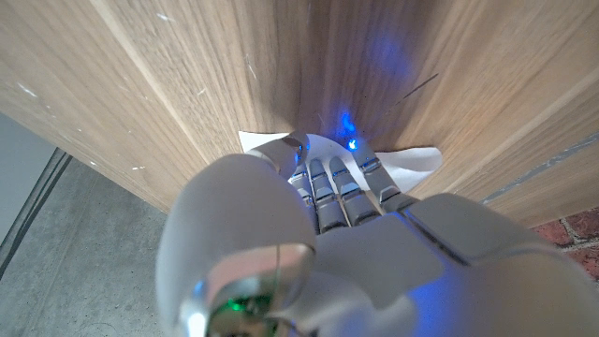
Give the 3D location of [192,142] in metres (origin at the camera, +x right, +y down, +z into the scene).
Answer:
(-0.076, -0.021, 0.155)

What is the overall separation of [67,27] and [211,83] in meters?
0.060

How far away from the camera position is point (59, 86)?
0.116 metres

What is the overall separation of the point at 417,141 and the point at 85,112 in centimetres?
22.7

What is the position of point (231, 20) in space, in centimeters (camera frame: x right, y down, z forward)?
(-2.8, -6.2, 9.1)

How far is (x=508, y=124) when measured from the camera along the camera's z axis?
144 millimetres

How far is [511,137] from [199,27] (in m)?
0.215

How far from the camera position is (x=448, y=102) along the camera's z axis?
129 mm

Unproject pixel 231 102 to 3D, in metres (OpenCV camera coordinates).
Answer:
(-0.038, -0.040, 0.126)

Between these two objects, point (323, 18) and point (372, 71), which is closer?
point (323, 18)

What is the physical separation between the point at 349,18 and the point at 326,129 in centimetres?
6.4

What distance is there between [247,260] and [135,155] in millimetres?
172

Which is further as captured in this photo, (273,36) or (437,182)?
(437,182)

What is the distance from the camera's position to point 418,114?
136 millimetres

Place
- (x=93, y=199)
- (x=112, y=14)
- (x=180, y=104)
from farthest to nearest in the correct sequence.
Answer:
(x=93, y=199) > (x=180, y=104) > (x=112, y=14)

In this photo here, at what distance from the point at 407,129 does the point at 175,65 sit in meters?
0.148

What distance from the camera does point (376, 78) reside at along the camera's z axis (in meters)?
0.115

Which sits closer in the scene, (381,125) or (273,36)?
(273,36)

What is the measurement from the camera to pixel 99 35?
95 millimetres

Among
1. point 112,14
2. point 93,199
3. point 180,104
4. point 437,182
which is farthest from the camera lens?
point 93,199

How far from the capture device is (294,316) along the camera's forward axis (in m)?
0.050

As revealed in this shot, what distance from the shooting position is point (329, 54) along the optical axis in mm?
104

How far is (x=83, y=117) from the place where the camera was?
13.4 centimetres
